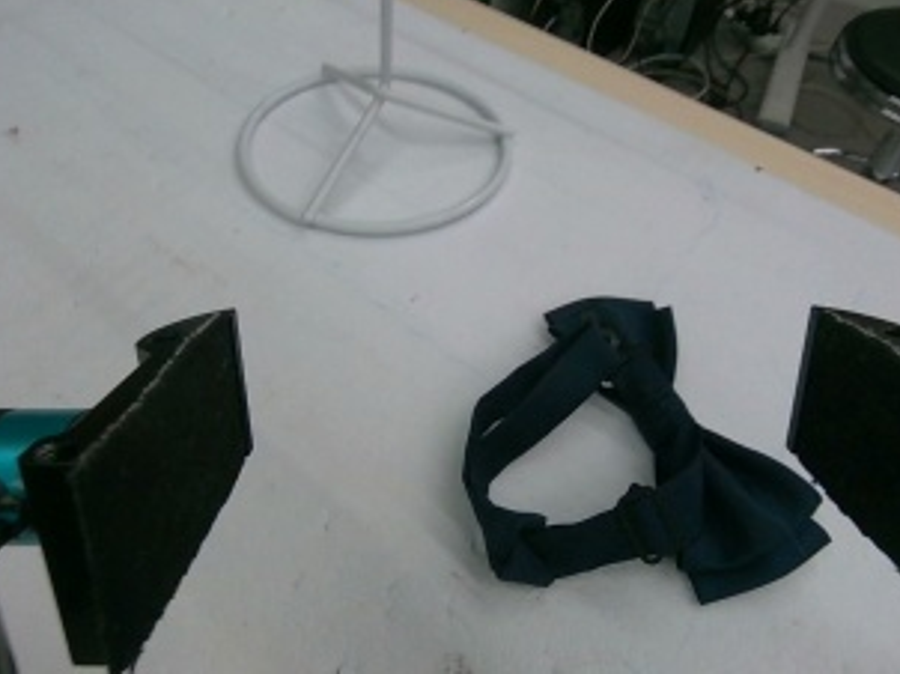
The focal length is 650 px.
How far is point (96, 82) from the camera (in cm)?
35.5
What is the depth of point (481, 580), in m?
0.20
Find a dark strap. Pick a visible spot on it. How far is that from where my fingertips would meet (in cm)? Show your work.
Where the fingertips would meet: pixel (500, 353), depth ≈ 11.2 cm
Dark strap: pixel (725, 511), depth ≈ 20.6 cm
Forward = object depth - fingertip depth = 20.6 - 11.2 = 9.4 cm
Right of the fingertips ≈ 7.9 cm
Down from the fingertips ≈ 5.6 cm
Straight-line distance = sqrt(forward^2 + right^2 + down^2) = sqrt(9.4^2 + 7.9^2 + 5.6^2) = 13.5 cm
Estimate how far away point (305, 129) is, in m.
0.34
